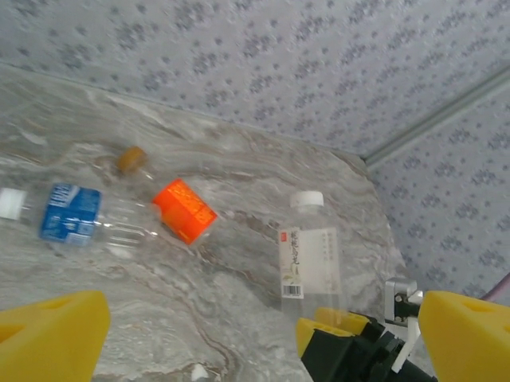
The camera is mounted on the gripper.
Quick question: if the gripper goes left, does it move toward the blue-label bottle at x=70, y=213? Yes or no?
Yes
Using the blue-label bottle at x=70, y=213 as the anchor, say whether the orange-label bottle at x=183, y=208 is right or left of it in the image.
Right
